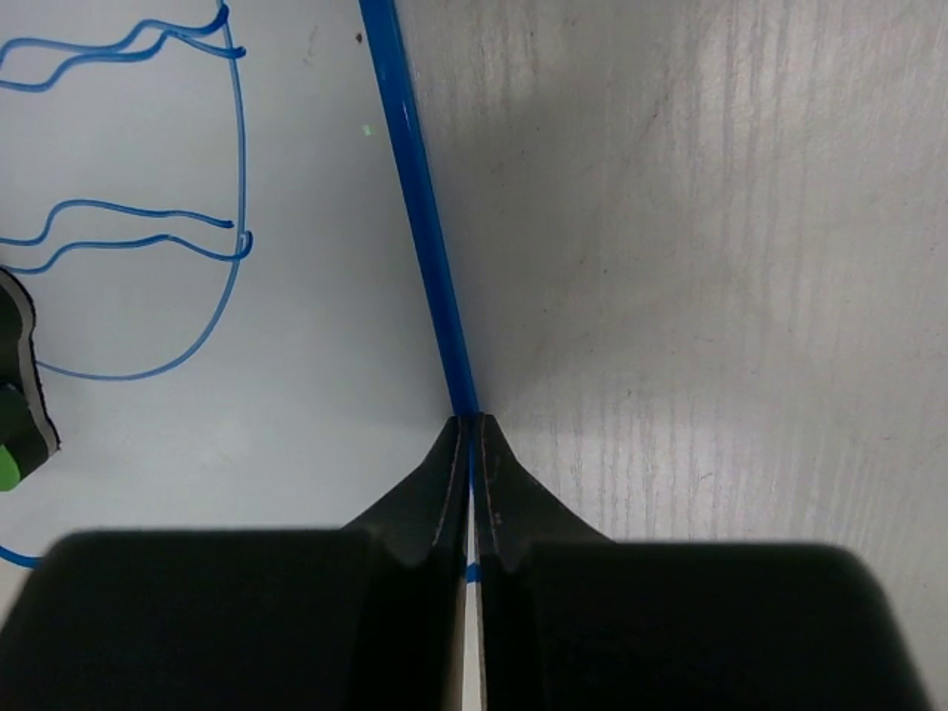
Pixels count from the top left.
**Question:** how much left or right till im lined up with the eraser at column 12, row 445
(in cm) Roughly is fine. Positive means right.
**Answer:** -14

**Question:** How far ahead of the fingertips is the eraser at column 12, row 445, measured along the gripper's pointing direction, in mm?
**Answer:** 9

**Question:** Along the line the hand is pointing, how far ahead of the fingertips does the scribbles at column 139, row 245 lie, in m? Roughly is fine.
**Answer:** 0.03

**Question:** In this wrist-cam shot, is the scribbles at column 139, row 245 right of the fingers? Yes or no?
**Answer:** No.

